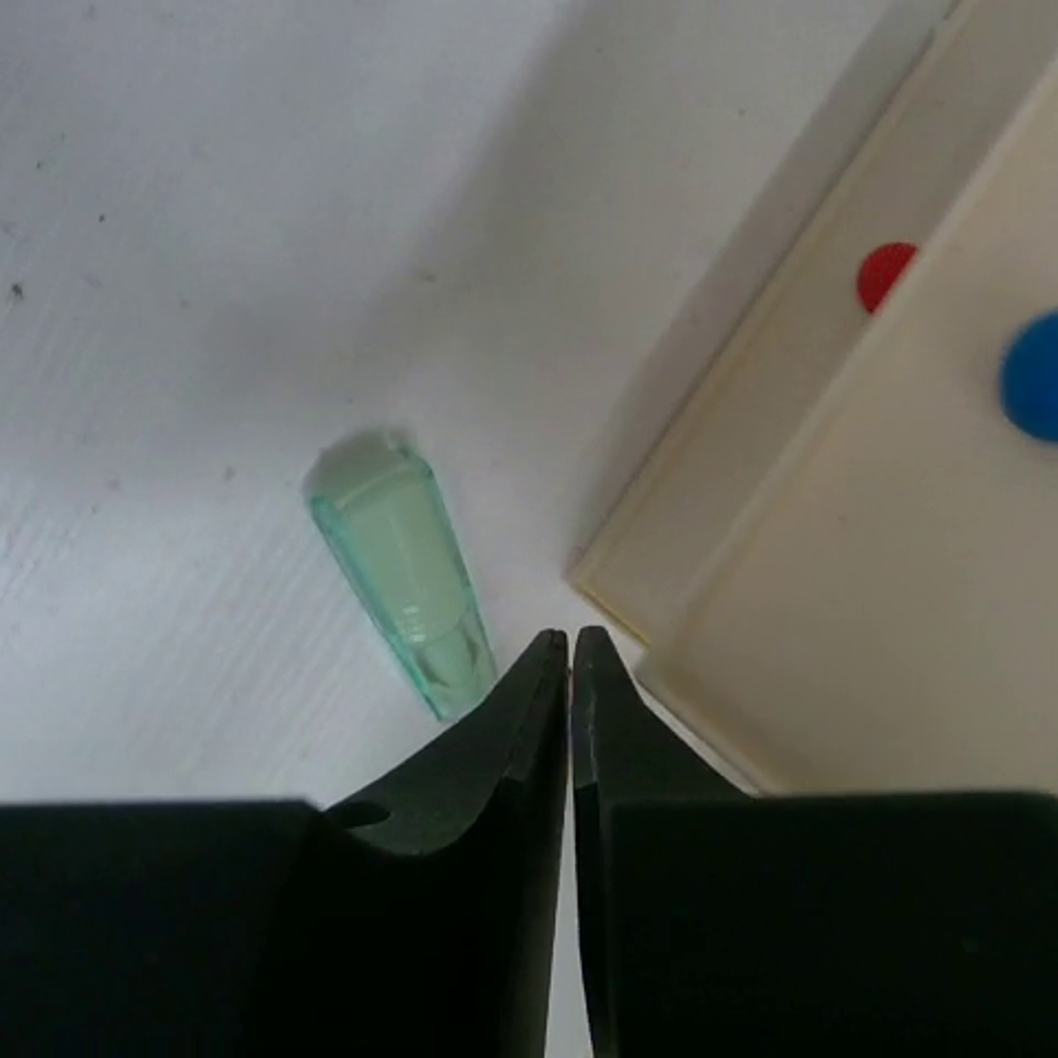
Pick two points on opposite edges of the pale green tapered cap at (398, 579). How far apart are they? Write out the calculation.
Physical size: about 2.6 cm
Edges: (361, 601), (456, 546)
Size in the image = sqrt((456 - 361)^2 + (601 - 546)^2) = 110 px
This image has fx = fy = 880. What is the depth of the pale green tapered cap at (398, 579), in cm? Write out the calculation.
Depth = focal length * physical size / size in the image = 880 * 2.6 / 110 = 20.8 cm
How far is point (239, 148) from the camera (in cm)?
14.9
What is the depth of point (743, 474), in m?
0.23
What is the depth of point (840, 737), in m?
0.12
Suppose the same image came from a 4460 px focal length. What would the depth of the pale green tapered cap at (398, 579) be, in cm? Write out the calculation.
Depth = focal length * physical size / size in the image = 4460 * 2.6 / 110 = 105.4 cm
